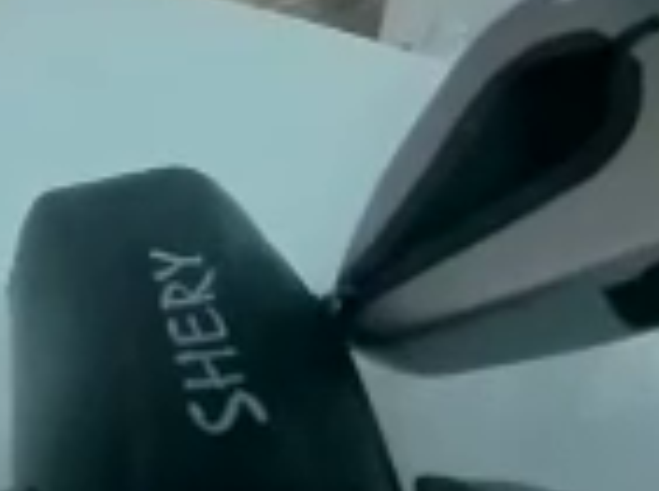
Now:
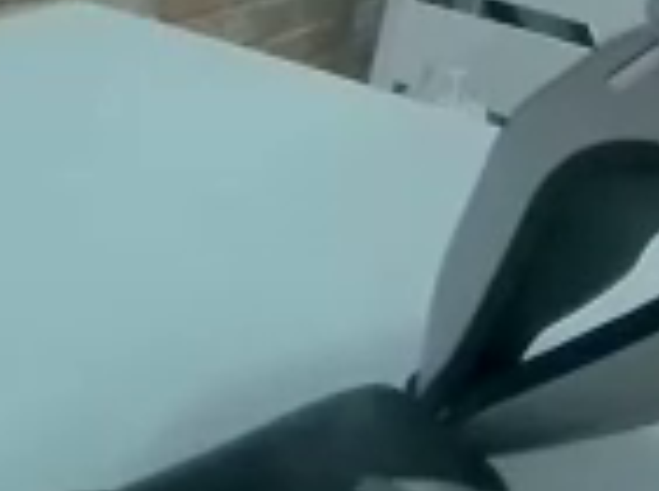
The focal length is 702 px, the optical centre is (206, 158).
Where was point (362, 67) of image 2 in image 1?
[370, 27]
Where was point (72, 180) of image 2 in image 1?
[58, 132]
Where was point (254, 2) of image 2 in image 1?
out of view
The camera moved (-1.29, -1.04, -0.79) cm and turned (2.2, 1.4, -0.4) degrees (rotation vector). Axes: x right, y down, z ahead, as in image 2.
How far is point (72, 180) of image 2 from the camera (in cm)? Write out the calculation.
Match in image 1: (58, 132)
Lens distortion: small
Without the rotation = (58, 132) rotated by (-2.2, -1.4, 0.4) degrees = (40, 158)
Parallax in x = 40 - 72 = -32 px
Pixels from centre = 40 - 206 = -166 px
Depth = (focal length * move right - pixels from centre * move ahead) / parallax = (702 * (-1.29) - (-166) * (-0.79)) / (-32) = (-905.58 - 131.14) / (-32) = -1036.72 / (-32) = 32.4 cm
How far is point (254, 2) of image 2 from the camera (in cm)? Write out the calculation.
Match in image 1: out of view, so can't triangulate
Depth by eye: about 83.4 cm
